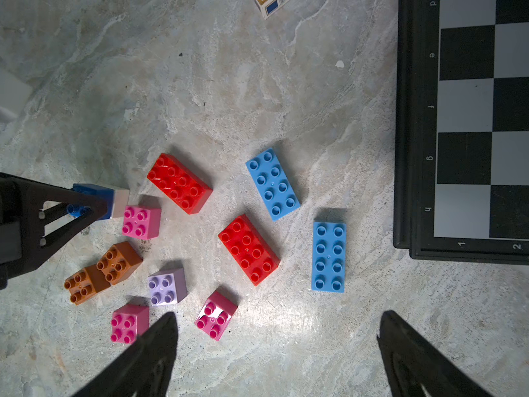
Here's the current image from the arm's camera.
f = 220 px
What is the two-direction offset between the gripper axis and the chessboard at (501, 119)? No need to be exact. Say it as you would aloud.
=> right eighteen centimetres, then up six centimetres
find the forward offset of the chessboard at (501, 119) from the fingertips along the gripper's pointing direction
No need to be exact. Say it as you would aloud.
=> twelve centimetres
